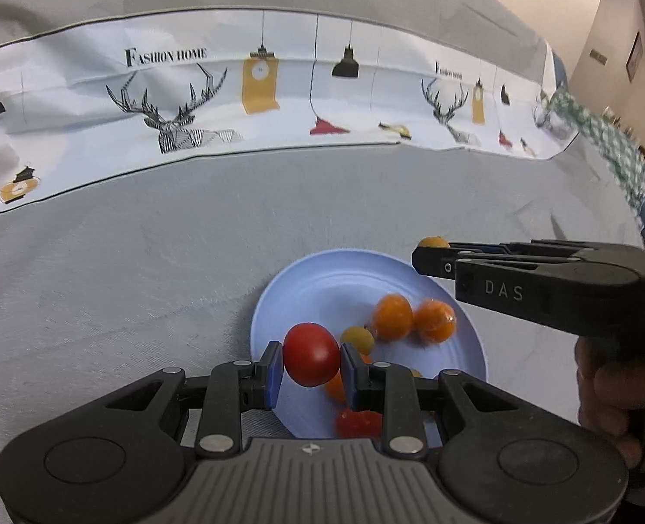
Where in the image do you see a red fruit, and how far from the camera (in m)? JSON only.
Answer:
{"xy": [359, 422], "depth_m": 0.190}

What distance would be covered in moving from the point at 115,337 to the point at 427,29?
778 mm

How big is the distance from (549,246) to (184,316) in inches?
10.70

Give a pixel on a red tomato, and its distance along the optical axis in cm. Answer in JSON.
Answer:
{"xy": [311, 360], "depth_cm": 14.3}

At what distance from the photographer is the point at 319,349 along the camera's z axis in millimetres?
145

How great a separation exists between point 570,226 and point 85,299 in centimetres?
79.8

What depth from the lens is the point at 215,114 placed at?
1.506 feet

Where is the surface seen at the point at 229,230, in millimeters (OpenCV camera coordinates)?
(-93, -32, 314)

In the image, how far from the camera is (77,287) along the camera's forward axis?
0.221m

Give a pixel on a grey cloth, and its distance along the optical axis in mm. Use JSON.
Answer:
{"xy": [127, 263], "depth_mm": 254}

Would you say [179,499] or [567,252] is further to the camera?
[567,252]

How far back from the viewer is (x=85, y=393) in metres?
0.169

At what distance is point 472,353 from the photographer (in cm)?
26.1

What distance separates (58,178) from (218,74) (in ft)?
0.940

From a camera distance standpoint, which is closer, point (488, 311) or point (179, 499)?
point (179, 499)

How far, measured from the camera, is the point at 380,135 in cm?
54.5

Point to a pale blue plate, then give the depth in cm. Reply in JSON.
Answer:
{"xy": [322, 281], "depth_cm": 29.0}

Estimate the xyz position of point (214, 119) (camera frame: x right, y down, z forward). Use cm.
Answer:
(-16.8, -22.5, 45.3)

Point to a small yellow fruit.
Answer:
(357, 339)

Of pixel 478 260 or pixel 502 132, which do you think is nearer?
pixel 478 260

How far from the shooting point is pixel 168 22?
1.088 ft

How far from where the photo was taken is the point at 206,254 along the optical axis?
0.287 metres
